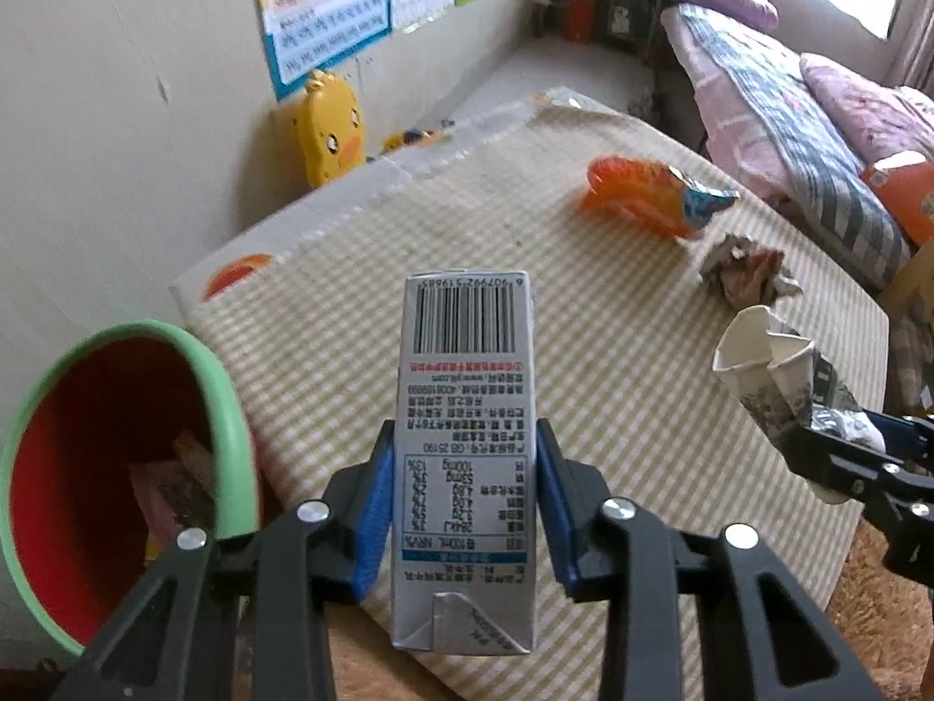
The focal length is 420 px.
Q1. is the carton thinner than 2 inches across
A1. Yes

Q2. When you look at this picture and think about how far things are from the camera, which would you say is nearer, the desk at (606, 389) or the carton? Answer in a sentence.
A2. The carton is closer.

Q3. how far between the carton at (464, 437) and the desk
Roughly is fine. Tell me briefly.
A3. Roughly 7 inches.

